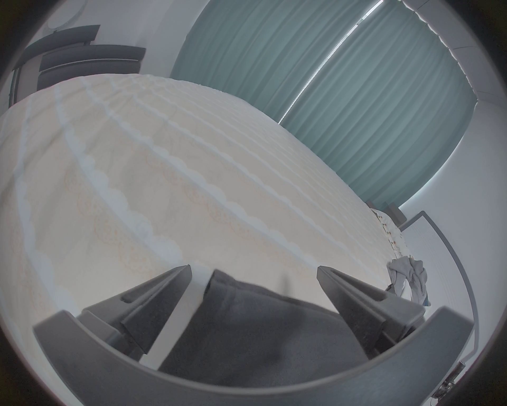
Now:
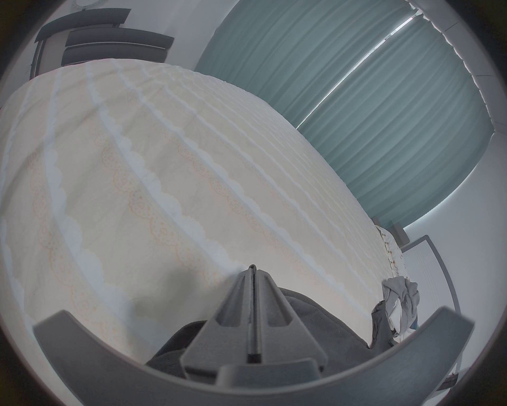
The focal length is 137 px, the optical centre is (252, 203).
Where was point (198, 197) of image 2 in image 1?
[171, 211]
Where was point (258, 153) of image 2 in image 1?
[238, 151]
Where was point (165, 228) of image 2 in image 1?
[135, 253]
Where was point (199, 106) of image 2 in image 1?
[171, 111]
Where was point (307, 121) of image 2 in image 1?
[289, 114]
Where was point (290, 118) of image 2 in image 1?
[272, 114]
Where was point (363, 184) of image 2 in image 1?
[352, 169]
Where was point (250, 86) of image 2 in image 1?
[227, 87]
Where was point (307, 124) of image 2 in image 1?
[289, 117]
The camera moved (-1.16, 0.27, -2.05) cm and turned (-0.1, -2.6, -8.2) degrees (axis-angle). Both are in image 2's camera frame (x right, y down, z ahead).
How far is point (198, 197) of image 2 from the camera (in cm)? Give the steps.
In image 1: (171, 211)
Lens distortion: too large to triangulate
Estimated depth ≈ 13.2 cm
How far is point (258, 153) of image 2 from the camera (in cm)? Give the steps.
In image 1: (238, 151)
Lens distortion: small
With the camera's turn undone = (238, 151) rotated by (0.1, 2.6, 8.2) degrees = (252, 150)
Disparity in x = 252 − 258 = -6 px, too small to triangulate
Estimated depth ≈ 26.9 cm
